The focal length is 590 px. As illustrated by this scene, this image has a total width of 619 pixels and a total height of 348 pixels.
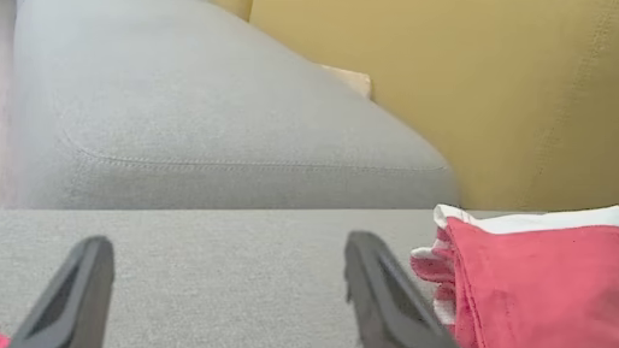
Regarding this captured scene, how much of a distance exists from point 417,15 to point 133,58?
0.485 m

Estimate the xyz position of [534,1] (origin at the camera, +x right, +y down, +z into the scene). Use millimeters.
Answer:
(292, -226, 831)

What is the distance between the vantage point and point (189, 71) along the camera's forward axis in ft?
2.842

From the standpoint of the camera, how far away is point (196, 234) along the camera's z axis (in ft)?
1.416

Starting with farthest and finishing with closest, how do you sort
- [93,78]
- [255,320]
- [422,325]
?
[93,78], [255,320], [422,325]

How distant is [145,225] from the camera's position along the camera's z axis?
429 millimetres

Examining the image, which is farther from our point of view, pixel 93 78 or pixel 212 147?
pixel 93 78

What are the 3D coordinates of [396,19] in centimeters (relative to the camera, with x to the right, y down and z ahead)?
(15.1, -27.3, 109.3)

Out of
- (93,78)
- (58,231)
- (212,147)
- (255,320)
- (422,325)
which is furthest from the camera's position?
(93,78)

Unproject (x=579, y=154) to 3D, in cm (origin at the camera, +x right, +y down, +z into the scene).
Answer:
(35.2, -2.4, 83.0)

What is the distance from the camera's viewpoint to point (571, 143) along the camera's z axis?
2.693 ft

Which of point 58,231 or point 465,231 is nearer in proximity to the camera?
point 465,231

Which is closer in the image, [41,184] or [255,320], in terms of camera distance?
[255,320]

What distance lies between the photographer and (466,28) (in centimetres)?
93.7

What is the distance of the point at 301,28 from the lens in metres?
1.422

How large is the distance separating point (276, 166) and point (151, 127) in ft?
0.513

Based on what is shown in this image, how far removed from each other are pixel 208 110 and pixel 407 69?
43.9 cm

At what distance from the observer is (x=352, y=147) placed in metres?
0.786

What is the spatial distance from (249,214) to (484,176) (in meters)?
0.495

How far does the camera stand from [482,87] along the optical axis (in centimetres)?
90.0

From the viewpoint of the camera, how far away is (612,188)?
34.64 inches

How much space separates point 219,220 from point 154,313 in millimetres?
149

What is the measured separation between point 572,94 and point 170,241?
59.5 cm
